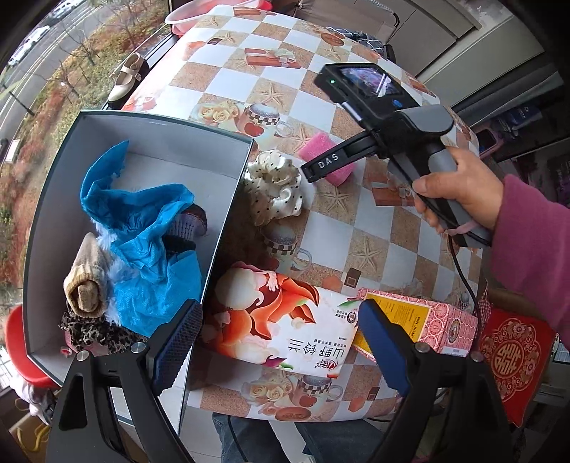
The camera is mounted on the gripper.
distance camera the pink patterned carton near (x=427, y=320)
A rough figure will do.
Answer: 15 cm
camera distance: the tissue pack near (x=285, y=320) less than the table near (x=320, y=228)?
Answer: Yep
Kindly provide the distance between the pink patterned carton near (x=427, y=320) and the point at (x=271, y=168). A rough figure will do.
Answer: 21 cm
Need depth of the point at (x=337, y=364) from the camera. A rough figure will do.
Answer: 20 cm
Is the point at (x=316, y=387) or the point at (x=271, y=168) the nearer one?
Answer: The point at (x=271, y=168)
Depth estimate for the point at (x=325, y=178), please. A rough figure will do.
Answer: 28 cm
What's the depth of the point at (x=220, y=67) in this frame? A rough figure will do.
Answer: 26 cm
